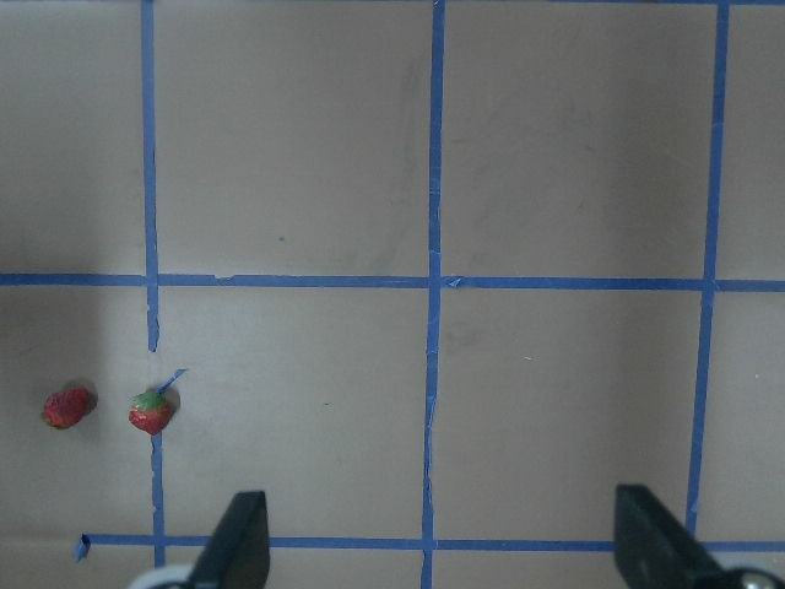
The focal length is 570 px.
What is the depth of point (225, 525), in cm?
12.6
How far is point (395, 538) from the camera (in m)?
0.51
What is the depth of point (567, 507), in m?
0.51
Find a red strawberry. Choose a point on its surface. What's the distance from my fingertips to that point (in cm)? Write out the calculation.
Where the fingertips would meet: at (437, 501), depth ≈ 16.0 cm
Red strawberry: at (66, 408), depth ≈ 47.8 cm
Forward = object depth - fingertip depth = 47.8 - 16.0 = 31.8 cm
Right of the fingertips ≈ -28.8 cm
Down from the fingertips ≈ 3.6 cm
Distance = √(forward² + right² + down²) = √(31.8² + (-28.8)² + 3.6²) = 43.1 cm
